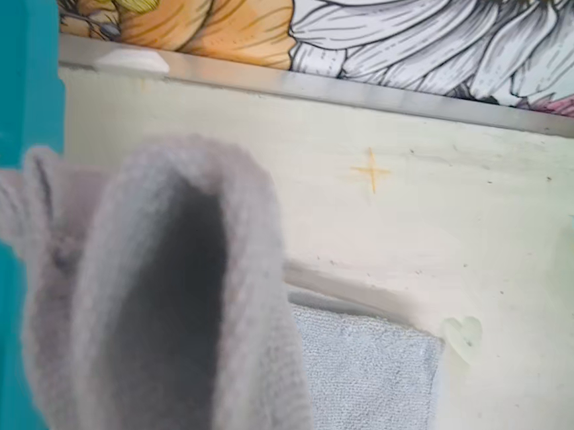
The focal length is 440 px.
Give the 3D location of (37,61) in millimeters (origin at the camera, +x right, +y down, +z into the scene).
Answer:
(-110, -62, 192)

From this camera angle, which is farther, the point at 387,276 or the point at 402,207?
the point at 402,207

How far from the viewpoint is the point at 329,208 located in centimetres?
33.6

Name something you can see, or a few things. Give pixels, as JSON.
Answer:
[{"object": "lifted cloth", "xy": [185, 349]}]

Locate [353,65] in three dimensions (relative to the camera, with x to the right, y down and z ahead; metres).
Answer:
(0.053, -0.115, 0.389)

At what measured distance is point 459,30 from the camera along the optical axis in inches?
14.20

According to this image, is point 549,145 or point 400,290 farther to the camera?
point 549,145

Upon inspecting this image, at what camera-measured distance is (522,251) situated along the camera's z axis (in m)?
0.381

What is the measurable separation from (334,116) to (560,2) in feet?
0.562

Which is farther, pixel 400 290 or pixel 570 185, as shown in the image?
pixel 570 185

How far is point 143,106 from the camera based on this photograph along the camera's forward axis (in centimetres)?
31.4

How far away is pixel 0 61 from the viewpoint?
23.2 cm

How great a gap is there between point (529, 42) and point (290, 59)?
0.188 meters

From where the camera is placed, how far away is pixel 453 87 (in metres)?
0.423

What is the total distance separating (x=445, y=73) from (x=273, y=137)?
0.564ft

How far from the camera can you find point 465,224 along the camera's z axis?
14.60 inches

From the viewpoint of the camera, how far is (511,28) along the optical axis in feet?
1.189

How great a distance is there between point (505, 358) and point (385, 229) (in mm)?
129
